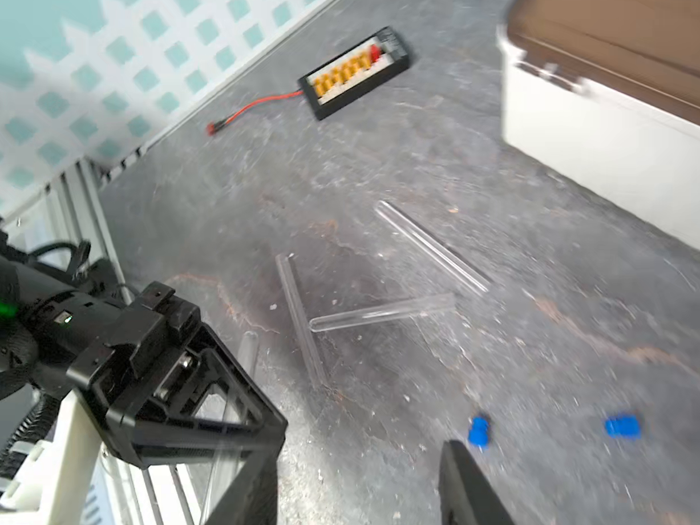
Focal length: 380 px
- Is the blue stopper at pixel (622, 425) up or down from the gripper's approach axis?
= down
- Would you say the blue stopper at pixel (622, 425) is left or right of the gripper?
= right
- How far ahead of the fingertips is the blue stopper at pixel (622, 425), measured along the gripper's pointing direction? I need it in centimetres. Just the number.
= 15.4
